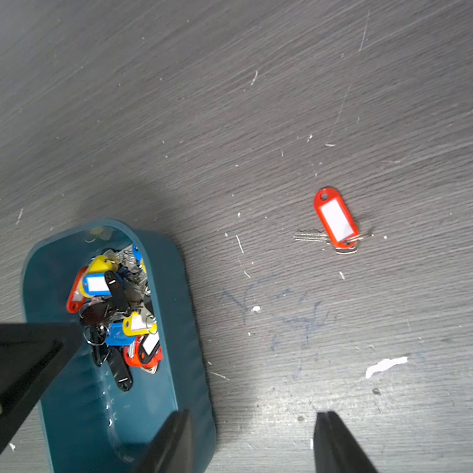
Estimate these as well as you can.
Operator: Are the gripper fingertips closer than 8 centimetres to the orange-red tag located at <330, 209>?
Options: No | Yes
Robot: No
